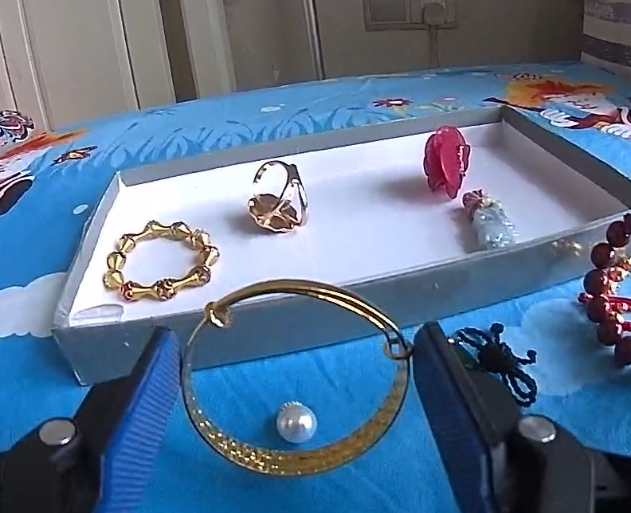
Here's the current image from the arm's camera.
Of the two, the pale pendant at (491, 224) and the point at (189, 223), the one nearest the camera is the pale pendant at (491, 224).
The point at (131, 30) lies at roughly 837 mm from the camera.
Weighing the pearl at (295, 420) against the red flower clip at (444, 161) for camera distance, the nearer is the pearl.
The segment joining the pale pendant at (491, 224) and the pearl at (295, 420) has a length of 147 mm.
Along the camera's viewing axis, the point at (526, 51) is 846 mm out.
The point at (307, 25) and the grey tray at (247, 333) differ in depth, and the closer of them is the grey tray at (247, 333).
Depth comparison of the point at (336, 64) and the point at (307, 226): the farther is the point at (336, 64).
